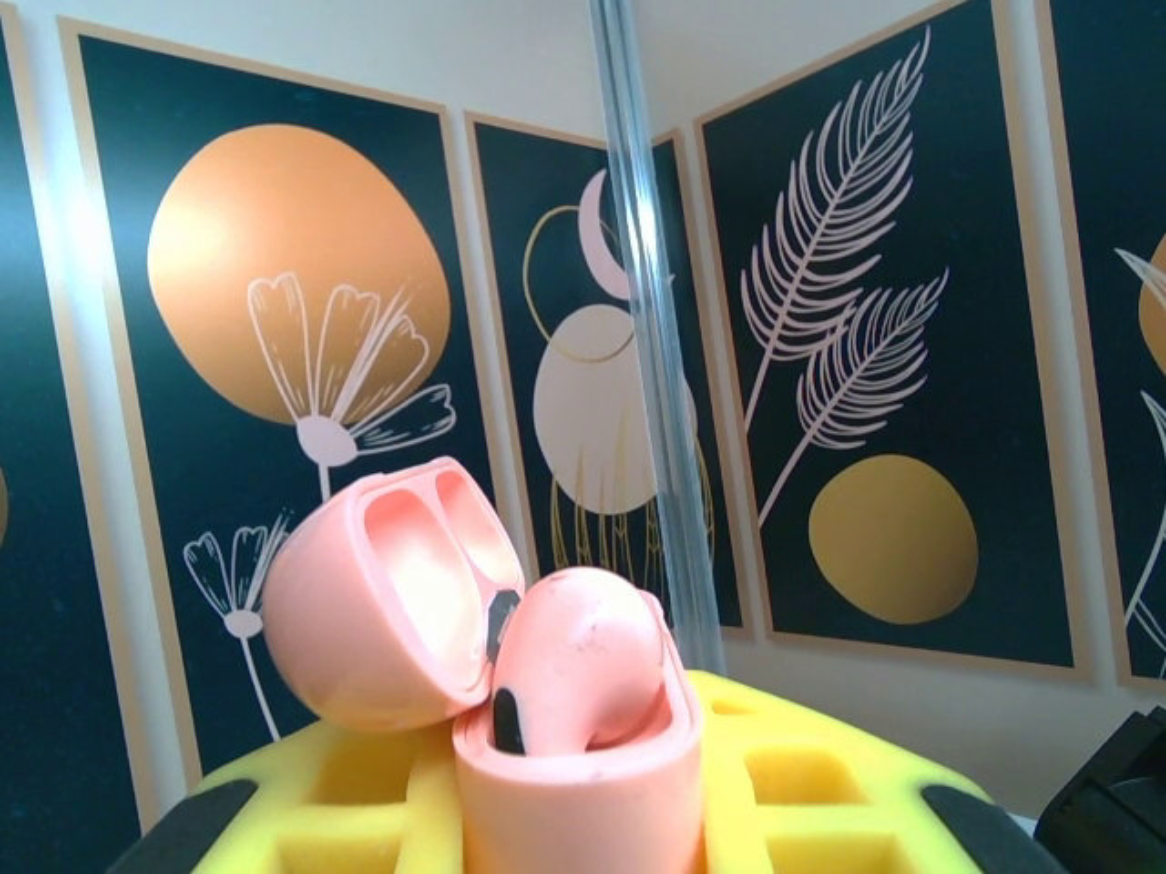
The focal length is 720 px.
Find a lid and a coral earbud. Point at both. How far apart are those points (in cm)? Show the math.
Lid: at (367, 601), depth ≈ 5.8 cm
Coral earbud: at (580, 656), depth ≈ 6.0 cm
Gap in the image plane ≈ 1.8 cm
Depth gap = 6.0 - 5.8 = 0.2 cm
Straight-line distance = √(gap in the image plane² + depth gap²) = √(1.8² + 0.2²) = 1.8 cm
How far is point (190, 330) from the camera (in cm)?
54.9
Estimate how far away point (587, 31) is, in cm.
89.3
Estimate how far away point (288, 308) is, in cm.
60.4
